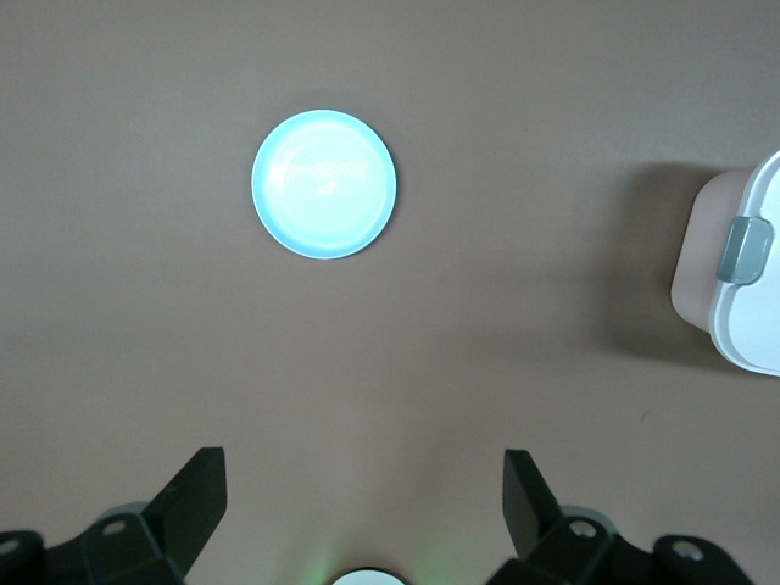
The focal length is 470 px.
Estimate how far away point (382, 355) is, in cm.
65.0
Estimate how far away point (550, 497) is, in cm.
12.0
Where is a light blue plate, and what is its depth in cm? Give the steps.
Pixel: (323, 173)
Endpoints: (323, 110), (323, 258)
Size in the image = 258 - 110 = 148 px
True size ≈ 18.4 cm
Distance = focal length · true size / size in the image = 470 · 18.4 / 148 = 58.4 cm
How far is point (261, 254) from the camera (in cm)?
63.1
